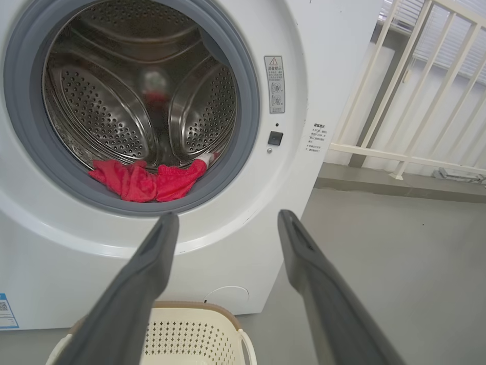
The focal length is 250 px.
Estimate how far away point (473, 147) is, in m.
1.80
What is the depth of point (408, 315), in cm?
76.5
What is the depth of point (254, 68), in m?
0.35
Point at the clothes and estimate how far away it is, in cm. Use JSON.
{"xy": [148, 180], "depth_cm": 45.2}
